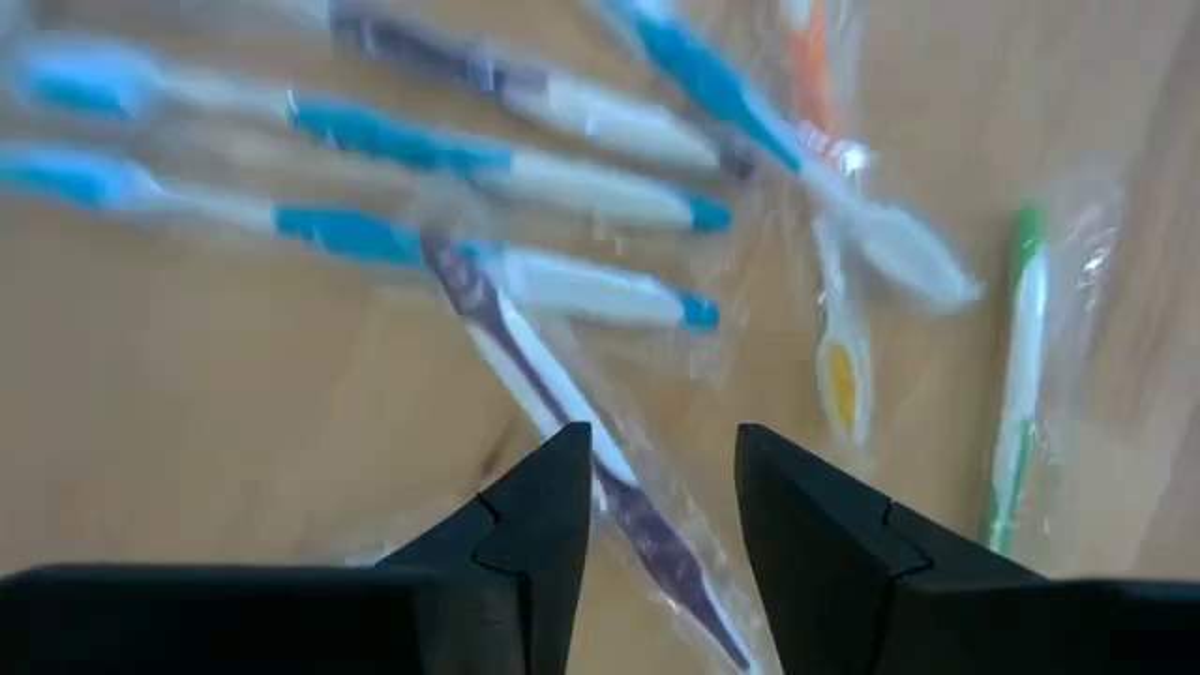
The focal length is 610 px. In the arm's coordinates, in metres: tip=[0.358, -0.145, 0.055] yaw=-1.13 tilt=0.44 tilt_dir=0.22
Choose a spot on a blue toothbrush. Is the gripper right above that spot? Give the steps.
Blue toothbrush: at (102, 184)
Going straight down, the gripper lands at: (622, 430)
Offset right in the picture: about -0.131 m
Offset up in the picture: about 0.062 m
Picture right, in the arm's axes = (cos(yaw), sin(yaw)) = (cos(-1.13), sin(-1.13)) = (0.427, -0.904)
Picture up, in the arm's axes = (-sin(yaw), cos(yaw)) = (0.904, 0.427)
Move = offset right * picture right + offset up * picture up = -0.131 * (0.427, -0.904) + 0.062 * (0.904, 0.427) = (0.000, 0.145) m
Goal = tip + move = (0.358, -0.145) + (0.000, 0.145) = (0.358, 0.000) m
Length of the move = sqrt(0.000^2 + 0.145^2) = 0.145 m
Lined up (within 0.02 m)? 0.145 >= 0.02, so no
